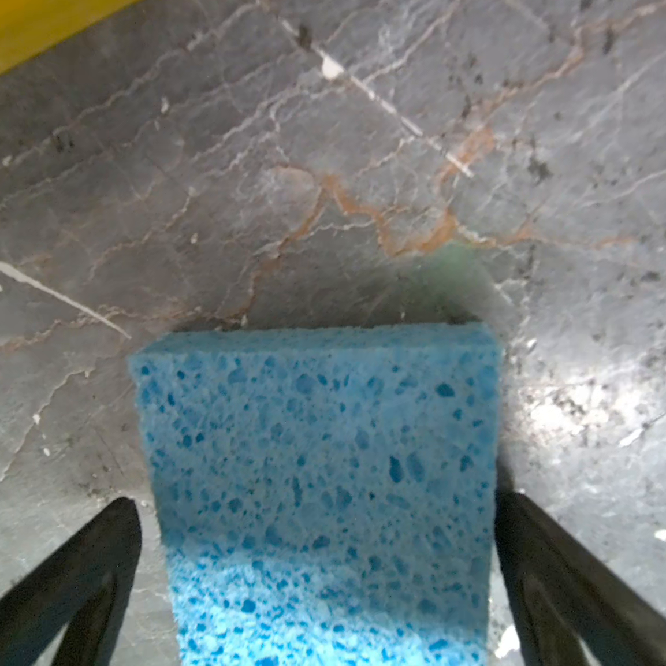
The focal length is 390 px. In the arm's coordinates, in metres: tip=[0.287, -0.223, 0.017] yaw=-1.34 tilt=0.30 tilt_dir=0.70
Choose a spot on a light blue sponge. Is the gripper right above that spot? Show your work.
Light blue sponge: pixel (317, 453)
Going straight down, the gripper lands at: (315, 526)
Offset right in the image ~ 0.002 m
Offset up in the image ~ 0.024 m
Image right, in the arm's axes = (cos(yaw), sin(yaw)) = (cos(-1.34), sin(-1.34)) = (0.229, -0.973)
Image up, in the arm's axes = (-sin(yaw), cos(yaw)) = (0.973, 0.229)
Move = offset right * image right + offset up * image up = 0.002 * (0.229, -0.973) + 0.024 * (0.973, 0.229) = (0.024, 0.004) m
Goal = tip + move = (0.287, -0.223) + (0.024, 0.004) = (0.311, -0.219) m
Distance to move = sqrt(0.024**2 + 0.004**2) = 0.024 m
Lined up (within 0.02 m)? 0.024 >= 0.02, so no
